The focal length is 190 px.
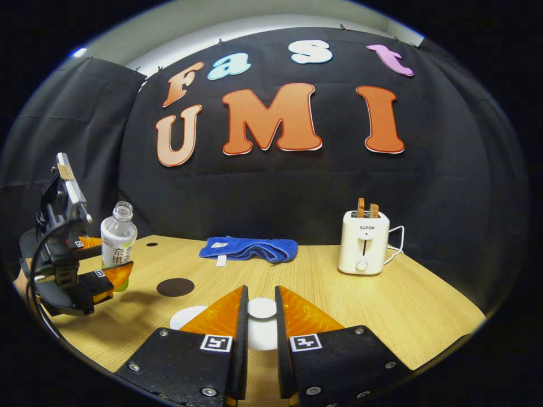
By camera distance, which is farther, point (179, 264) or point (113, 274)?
point (179, 264)

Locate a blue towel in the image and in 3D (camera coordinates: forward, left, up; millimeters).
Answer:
(249,249), at (530, 67, -158)

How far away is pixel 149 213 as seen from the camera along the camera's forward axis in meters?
0.751

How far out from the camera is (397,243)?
0.500 metres

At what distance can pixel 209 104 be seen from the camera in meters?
0.623

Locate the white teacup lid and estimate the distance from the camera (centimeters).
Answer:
[262, 308], 11.4 centimeters

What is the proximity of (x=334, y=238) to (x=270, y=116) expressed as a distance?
0.533 metres

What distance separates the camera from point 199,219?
0.686 metres

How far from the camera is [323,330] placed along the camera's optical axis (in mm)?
76

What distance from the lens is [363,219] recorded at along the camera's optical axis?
36.2 centimetres

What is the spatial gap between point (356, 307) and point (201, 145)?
75.1 centimetres

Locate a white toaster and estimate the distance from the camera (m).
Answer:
(363,243), 0.350 m

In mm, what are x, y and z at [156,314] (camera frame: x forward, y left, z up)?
(218, 206, -232)

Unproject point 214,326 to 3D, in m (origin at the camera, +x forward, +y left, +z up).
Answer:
(0.081, 0.033, -0.085)

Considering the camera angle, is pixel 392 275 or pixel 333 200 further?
pixel 333 200

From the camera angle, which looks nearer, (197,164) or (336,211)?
(336,211)

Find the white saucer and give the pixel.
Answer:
[187,316]

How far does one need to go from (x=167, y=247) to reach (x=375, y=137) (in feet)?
2.877

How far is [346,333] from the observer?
0.210ft

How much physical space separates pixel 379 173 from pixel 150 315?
2.340ft

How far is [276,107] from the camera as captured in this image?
1.809 feet
